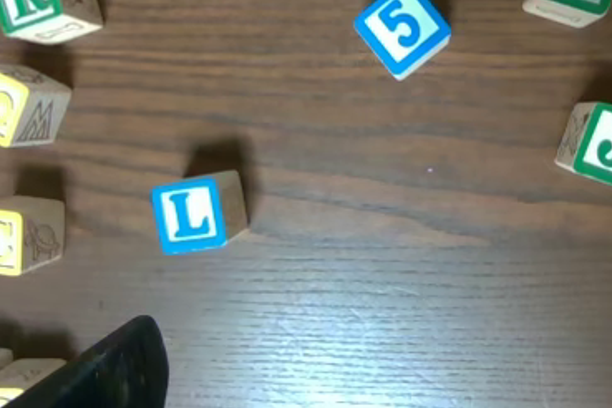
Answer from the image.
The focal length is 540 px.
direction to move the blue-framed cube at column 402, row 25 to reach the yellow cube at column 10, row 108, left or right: left
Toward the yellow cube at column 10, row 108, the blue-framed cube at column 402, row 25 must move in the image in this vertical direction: down.
